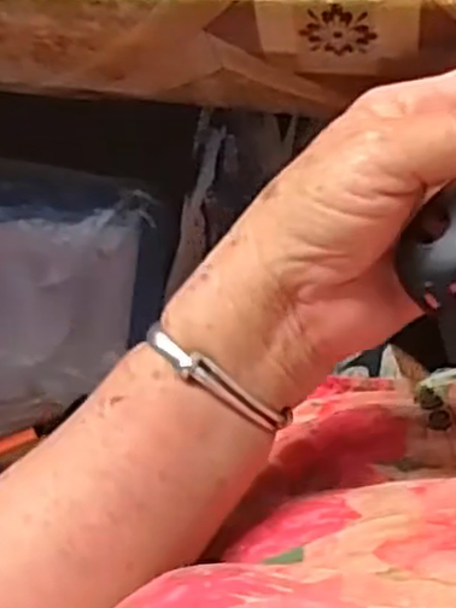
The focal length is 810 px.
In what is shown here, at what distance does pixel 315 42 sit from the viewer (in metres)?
0.338

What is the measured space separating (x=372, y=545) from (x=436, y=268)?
99 millimetres

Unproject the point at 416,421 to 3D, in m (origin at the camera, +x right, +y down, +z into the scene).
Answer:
(0.088, 0.055, 0.363)

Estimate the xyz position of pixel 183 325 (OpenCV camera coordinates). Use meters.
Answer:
(-0.015, 0.008, 0.283)

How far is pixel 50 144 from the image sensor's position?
124.9cm

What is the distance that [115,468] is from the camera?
27.9cm

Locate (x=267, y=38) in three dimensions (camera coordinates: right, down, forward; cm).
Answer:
(1.7, -10.6, 34.1)

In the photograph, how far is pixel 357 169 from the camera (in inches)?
10.08

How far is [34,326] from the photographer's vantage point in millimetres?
770

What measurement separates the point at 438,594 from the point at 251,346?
0.104m

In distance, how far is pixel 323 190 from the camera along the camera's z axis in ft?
0.848

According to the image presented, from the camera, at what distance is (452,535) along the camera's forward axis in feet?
0.884

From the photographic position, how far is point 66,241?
25.97 inches

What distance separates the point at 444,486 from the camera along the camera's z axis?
0.969ft

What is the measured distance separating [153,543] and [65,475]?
39 mm

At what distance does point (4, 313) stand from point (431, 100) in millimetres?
561
